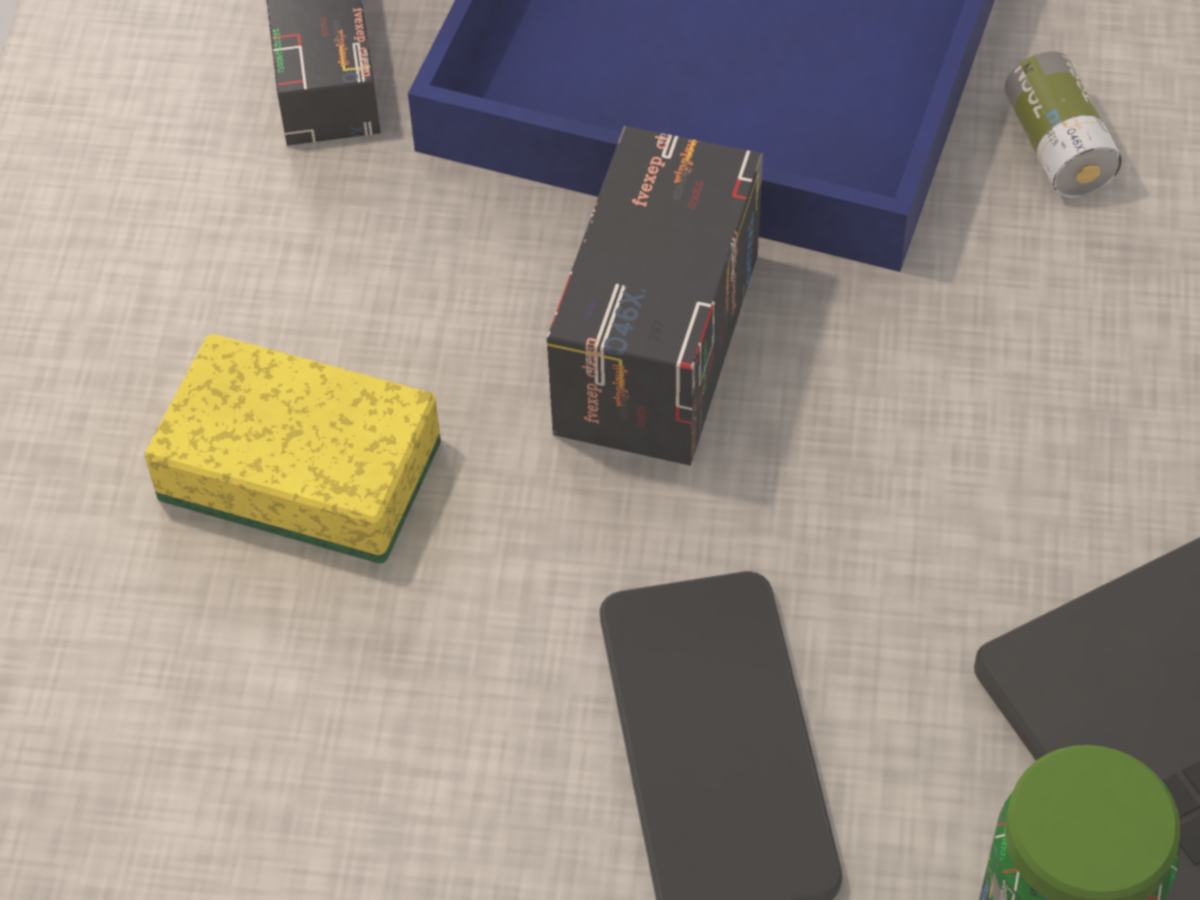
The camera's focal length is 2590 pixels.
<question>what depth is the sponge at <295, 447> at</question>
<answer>106.6 centimetres</answer>
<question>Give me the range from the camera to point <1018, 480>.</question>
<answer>109.1 centimetres</answer>
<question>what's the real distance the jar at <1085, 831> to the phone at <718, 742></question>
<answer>18.2 centimetres</answer>
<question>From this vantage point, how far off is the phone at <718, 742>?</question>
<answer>101.4 centimetres</answer>
